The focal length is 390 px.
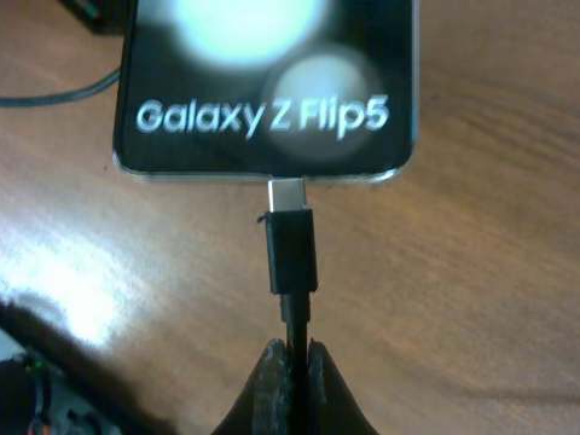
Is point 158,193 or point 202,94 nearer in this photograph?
point 202,94

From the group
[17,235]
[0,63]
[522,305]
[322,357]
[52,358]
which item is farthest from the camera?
[0,63]

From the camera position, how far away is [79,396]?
0.301 m

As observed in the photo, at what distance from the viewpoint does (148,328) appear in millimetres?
331

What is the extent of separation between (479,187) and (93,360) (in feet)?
1.130

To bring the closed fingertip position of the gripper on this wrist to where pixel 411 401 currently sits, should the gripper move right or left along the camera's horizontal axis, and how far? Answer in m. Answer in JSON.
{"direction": "right", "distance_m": 0.082}

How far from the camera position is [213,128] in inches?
3.34

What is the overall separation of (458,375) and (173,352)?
0.714 feet

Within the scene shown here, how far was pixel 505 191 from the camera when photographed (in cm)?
28.5

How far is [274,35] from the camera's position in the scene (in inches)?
3.32

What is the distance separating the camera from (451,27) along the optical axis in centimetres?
32.6

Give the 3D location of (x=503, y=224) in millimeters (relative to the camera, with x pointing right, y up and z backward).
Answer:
(156, -5, -281)

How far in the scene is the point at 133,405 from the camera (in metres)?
0.319

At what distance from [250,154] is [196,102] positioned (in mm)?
17

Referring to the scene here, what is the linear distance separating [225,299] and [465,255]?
0.618 ft

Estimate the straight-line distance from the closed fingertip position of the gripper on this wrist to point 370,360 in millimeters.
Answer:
207

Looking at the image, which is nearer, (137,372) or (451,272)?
(451,272)

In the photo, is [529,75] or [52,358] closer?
[529,75]

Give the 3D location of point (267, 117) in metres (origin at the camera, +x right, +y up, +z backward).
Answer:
(-0.005, 0.021, -0.084)

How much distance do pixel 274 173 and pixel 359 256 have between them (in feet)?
0.751

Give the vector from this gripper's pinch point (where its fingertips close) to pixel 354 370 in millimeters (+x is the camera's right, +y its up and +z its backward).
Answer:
(44, -76, -188)

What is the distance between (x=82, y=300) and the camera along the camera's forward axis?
1.158ft

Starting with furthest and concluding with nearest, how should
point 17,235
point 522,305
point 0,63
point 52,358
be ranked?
point 0,63 > point 17,235 > point 52,358 > point 522,305

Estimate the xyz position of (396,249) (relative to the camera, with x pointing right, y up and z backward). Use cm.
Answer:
(8.1, -2.4, -29.5)

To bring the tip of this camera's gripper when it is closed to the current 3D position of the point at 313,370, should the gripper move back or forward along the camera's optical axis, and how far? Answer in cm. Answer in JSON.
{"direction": "back", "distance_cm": 2.0}

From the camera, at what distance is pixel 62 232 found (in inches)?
14.79

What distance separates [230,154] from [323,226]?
234 mm
